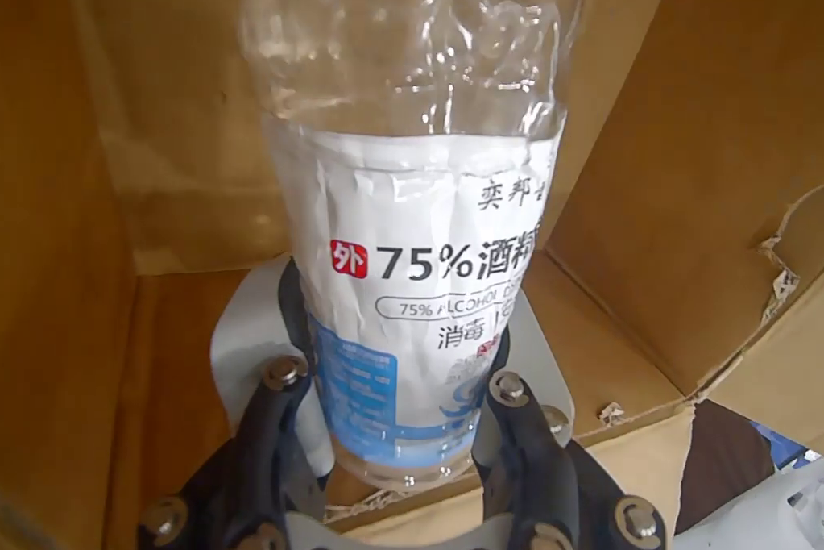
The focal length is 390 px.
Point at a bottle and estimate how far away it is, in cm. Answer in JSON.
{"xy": [416, 187], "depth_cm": 6.4}
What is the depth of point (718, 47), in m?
0.18
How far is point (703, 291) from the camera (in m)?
0.21
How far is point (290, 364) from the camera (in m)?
0.10
